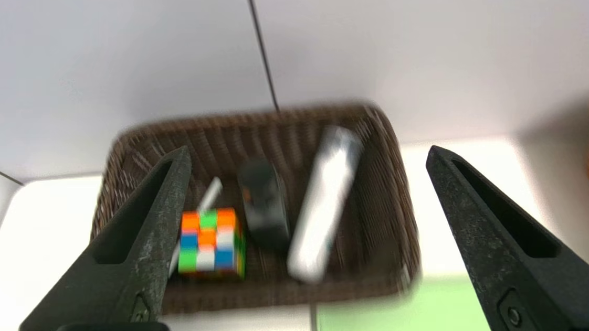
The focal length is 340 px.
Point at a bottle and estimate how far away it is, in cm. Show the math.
Position in the image: (263, 210)
Opposite edges: (244, 211), (284, 203)
Size in the image = sqrt((284 - 244)**2 + (211 - 203)**2) = 41 px
Physical size ~ 3.8 cm
Depth = focal length * physical size / size in the image = 340 * 3.8 / 41 = 31.5 cm
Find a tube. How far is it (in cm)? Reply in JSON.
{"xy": [323, 204], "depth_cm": 38.5}
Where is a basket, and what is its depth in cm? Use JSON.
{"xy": [390, 189], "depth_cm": 31.1}
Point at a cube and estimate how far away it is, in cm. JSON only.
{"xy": [208, 235], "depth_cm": 34.4}
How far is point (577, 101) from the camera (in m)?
0.379
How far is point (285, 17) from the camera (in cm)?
27.7
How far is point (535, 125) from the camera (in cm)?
41.7
